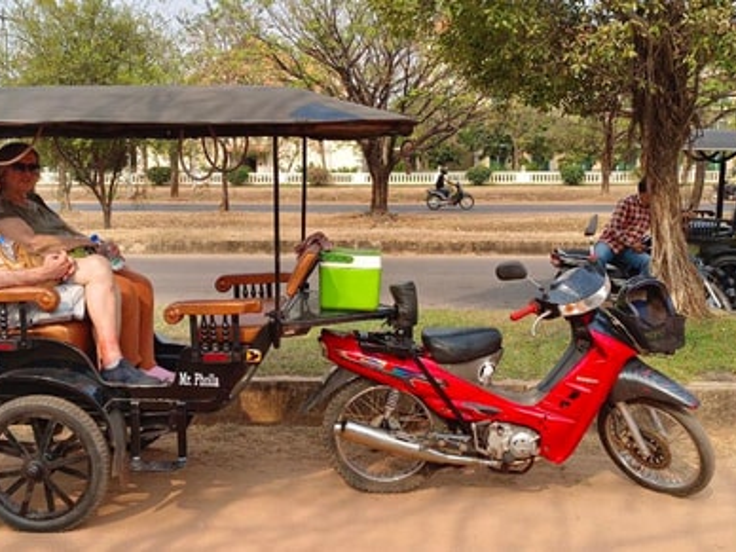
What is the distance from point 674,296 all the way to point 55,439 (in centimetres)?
549

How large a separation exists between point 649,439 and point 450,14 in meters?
3.72

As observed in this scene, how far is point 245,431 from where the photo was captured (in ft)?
16.5

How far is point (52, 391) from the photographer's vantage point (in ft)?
12.1

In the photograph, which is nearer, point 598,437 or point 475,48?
point 598,437

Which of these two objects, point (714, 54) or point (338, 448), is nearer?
point (338, 448)

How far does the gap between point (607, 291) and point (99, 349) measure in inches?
91.2

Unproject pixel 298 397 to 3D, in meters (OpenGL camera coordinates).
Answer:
(-0.42, -0.73, -5.13)

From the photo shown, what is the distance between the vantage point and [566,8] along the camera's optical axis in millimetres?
6506

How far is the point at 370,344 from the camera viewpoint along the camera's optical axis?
4.08 m

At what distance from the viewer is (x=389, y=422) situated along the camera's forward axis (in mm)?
4096

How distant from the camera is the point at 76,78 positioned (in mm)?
15972

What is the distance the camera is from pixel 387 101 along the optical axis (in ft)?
60.6

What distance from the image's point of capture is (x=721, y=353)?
605 cm

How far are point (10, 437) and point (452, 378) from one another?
78.8 inches

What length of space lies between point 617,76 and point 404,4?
174 centimetres

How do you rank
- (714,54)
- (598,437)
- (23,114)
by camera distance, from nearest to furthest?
(23,114)
(598,437)
(714,54)

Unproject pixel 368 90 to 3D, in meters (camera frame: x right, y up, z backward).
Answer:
(0.02, 3.91, -18.06)

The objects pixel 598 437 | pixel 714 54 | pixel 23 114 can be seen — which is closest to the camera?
pixel 23 114

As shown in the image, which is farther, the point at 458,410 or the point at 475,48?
the point at 475,48

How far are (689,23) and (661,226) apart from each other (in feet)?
7.00

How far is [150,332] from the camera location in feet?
13.7

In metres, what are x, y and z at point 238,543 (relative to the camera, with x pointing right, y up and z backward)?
(-0.54, -1.12, -3.57)
